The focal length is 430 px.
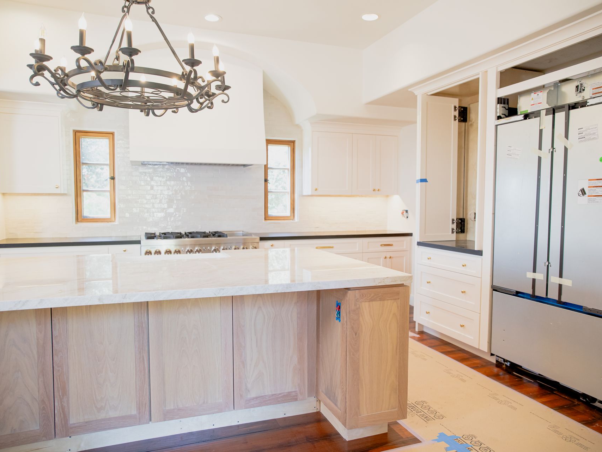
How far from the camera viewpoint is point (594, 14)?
2.46m

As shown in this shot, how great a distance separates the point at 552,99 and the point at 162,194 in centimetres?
385

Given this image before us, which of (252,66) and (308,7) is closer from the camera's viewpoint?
(308,7)

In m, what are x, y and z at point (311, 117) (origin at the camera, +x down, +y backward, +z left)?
(-1.24, -4.89, -0.12)

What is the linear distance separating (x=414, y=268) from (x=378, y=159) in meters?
1.64

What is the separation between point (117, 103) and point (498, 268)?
9.25ft

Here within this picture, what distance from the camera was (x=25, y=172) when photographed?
13.8ft

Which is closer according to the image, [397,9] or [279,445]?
[279,445]

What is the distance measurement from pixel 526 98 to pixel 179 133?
3.09 metres

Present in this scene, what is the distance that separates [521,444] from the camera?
7.34 feet

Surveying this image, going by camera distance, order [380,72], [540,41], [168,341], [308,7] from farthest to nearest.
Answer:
[380,72] → [308,7] → [540,41] → [168,341]

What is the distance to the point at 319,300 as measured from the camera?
248cm

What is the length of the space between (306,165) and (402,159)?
125 cm

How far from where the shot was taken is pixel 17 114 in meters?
4.14

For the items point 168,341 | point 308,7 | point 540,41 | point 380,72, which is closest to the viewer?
point 168,341

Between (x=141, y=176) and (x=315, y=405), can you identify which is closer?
(x=315, y=405)

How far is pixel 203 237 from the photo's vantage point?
4444 millimetres

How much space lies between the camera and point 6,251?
3.98 m

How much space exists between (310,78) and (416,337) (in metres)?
2.88

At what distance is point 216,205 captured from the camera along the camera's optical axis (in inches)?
199

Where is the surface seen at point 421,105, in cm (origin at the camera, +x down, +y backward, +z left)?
(-114, -406, -115)

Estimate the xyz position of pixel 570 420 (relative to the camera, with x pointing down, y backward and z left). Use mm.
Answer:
(1124, -2450, -1560)

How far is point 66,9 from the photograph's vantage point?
150 inches
